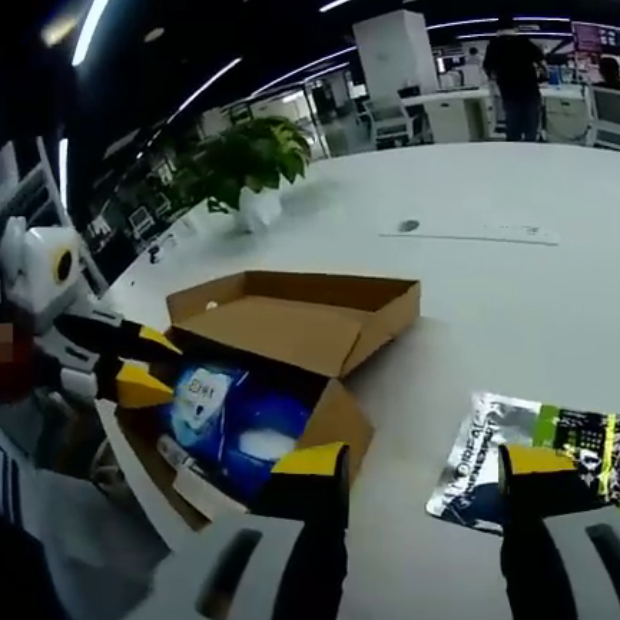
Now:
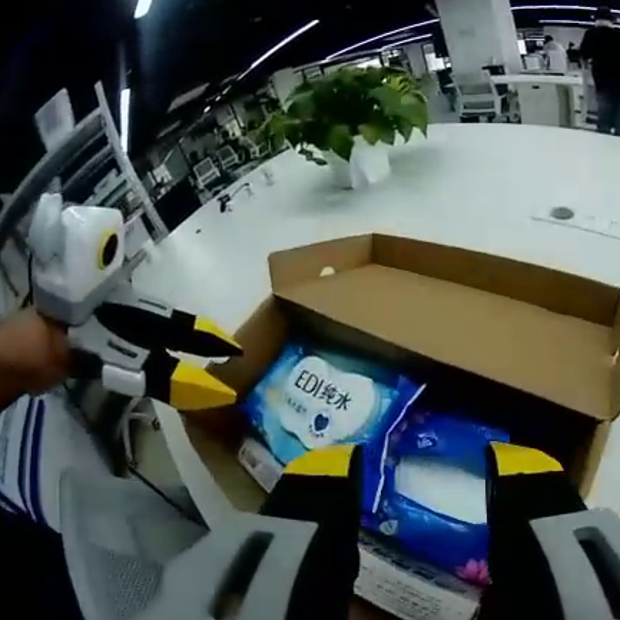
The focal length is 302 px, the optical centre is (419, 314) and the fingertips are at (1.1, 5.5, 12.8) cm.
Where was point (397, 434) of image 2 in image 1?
[232, 408]
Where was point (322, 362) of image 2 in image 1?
[205, 371]
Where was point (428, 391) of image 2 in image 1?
[252, 376]
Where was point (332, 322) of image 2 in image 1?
[208, 341]
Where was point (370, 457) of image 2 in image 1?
[216, 426]
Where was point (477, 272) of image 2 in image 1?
[320, 291]
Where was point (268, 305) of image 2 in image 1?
[169, 334]
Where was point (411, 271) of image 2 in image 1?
[274, 297]
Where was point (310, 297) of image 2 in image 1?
[194, 324]
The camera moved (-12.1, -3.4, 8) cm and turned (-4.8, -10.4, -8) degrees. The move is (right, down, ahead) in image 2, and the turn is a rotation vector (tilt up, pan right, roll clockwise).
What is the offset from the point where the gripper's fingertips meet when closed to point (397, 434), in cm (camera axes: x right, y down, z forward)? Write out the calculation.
Same point in image 1: (232, 408)
Lens distortion: too large to triangulate
Depth ≈ 19.3 cm
Right of the camera ≈ -1.4 cm
Down from the camera ≈ 8.2 cm
Offset = (right, down, depth) − fingertips = (-1.4, 8.2, 19.3) − (1.1, 5.5, 12.8) = (-2.5, 2.7, 6.5) cm
Is that point where the fingertips would close? no
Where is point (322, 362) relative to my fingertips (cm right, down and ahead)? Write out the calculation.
Same point in image 1: (205, 371)
Lens distortion: too large to triangulate
Depth ≈ 26.1 cm
Right of the camera ≈ -8.7 cm
Down from the camera ≈ 4.4 cm
Offset = (right, down, depth) − fingertips = (-8.7, 4.4, 26.1) − (1.1, 5.5, 12.8) = (-9.8, -1.1, 13.3) cm
Is that point where the fingertips would close? no
